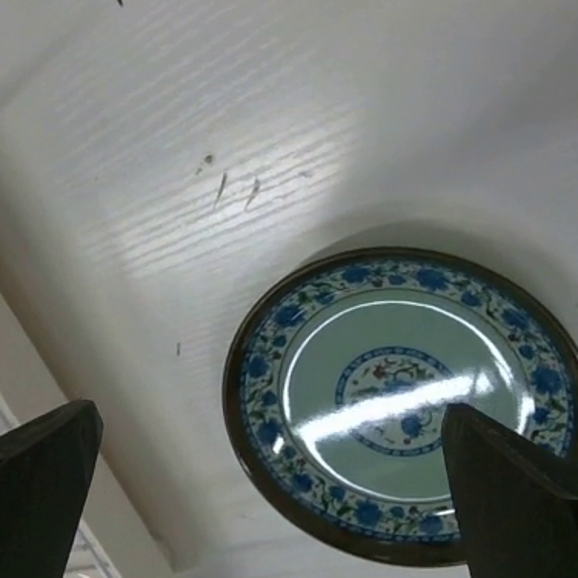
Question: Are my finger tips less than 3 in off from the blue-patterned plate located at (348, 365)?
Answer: No.

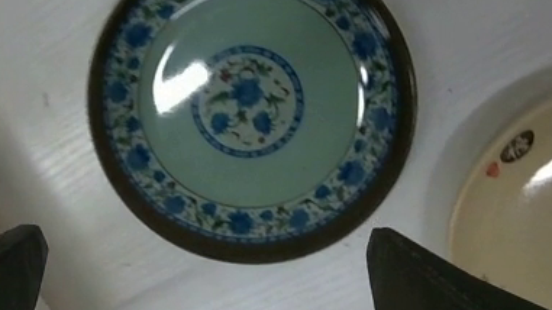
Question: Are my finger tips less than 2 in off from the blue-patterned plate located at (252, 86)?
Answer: No.

